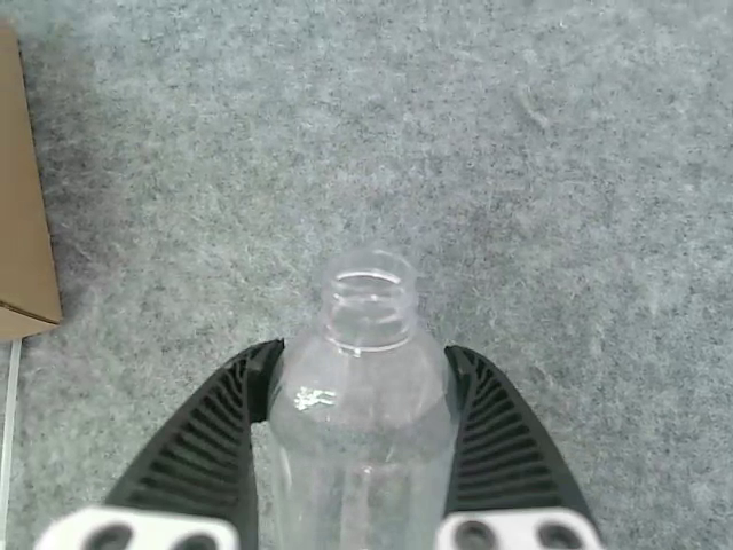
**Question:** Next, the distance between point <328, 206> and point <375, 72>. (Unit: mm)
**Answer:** 81

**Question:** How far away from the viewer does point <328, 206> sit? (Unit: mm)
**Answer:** 240

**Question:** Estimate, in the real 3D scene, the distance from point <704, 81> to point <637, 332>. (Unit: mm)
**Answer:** 151

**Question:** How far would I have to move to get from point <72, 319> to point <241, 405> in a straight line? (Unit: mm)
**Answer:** 147

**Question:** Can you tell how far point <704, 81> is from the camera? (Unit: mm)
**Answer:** 275

